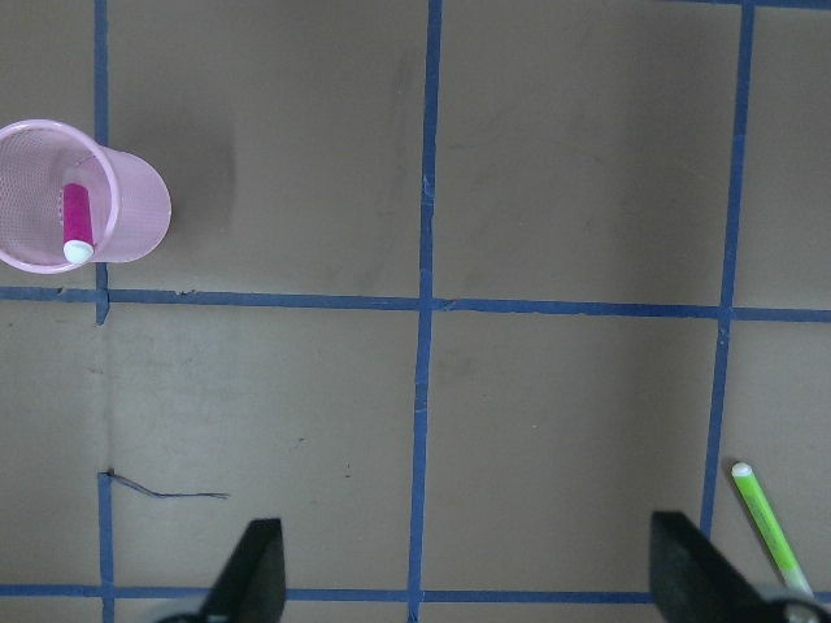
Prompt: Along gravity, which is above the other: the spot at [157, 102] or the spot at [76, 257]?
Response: the spot at [76, 257]

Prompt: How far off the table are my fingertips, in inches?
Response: 12.4 in

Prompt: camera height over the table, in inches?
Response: 18.4 in

